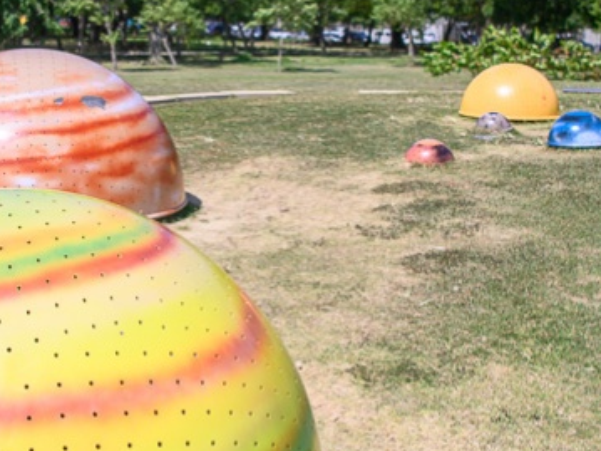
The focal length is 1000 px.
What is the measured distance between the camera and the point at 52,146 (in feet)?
29.1

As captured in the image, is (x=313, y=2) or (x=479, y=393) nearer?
(x=479, y=393)

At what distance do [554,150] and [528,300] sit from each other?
772cm

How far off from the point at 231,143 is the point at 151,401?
41.0 feet

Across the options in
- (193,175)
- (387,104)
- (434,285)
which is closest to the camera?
(434,285)

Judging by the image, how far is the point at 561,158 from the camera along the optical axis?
47.2ft

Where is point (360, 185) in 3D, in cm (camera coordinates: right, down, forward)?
(74, -52, 1254)

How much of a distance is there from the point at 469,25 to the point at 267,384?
6757 centimetres

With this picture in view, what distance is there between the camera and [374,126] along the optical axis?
17719mm

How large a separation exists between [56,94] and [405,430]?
5.07 m

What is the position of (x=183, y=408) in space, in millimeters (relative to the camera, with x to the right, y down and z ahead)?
(-402, 614, 3469)

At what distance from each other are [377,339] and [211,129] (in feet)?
34.9

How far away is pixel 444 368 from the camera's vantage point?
21.4 ft

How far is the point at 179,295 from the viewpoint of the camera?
3.72 meters

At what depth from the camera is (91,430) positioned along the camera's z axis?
3.28 metres

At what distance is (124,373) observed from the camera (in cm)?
339

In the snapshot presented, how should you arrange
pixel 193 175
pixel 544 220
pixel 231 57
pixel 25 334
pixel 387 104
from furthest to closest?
pixel 231 57 > pixel 387 104 > pixel 193 175 > pixel 544 220 > pixel 25 334

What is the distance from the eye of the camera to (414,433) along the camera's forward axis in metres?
5.59

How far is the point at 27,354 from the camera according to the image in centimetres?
330

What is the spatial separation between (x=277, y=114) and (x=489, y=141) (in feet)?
15.8

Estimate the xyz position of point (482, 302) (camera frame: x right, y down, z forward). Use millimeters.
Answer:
(1396, 576, 7862)

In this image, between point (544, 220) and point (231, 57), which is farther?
point (231, 57)

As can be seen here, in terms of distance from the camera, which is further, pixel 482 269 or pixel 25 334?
pixel 482 269
